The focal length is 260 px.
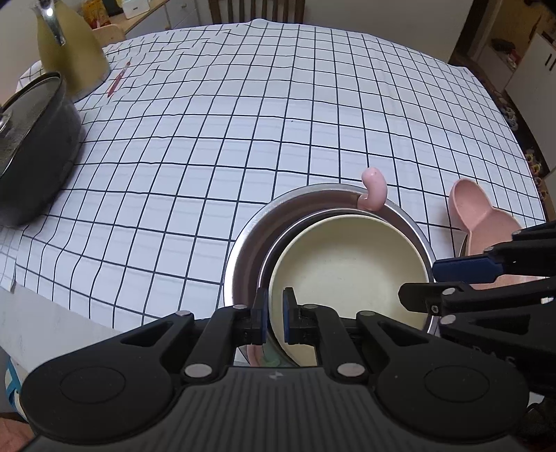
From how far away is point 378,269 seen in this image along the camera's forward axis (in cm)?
17.7

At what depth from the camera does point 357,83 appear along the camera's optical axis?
1.243 ft

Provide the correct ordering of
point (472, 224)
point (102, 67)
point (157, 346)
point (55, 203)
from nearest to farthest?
point (157, 346)
point (472, 224)
point (55, 203)
point (102, 67)

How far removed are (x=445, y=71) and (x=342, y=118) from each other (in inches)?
15.25

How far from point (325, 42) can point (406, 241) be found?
19.35 inches

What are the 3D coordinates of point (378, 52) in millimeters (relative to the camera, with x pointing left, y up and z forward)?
(-226, 388, 434)

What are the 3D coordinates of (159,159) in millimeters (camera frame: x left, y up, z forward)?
(152, 96, 313)

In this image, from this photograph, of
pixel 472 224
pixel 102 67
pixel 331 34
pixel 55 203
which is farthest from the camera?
pixel 331 34

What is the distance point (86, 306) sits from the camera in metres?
0.23

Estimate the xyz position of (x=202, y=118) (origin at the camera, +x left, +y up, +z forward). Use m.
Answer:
(0.103, 0.162, 0.341)

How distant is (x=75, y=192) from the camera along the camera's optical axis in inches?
11.71

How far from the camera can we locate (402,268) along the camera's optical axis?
0.17 m

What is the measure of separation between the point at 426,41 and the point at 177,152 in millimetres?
1299

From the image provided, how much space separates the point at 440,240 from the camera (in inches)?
10.50

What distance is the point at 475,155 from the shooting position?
32.5 centimetres

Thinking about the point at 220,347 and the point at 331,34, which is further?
the point at 331,34

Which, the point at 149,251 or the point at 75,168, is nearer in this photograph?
the point at 149,251

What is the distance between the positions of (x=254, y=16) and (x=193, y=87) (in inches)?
35.00

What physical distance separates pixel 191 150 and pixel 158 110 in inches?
4.67

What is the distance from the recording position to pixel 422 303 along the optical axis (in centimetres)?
13.3

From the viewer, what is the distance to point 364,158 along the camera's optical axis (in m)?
0.31

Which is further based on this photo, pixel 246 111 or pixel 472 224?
pixel 246 111

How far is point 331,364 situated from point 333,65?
48.8 cm
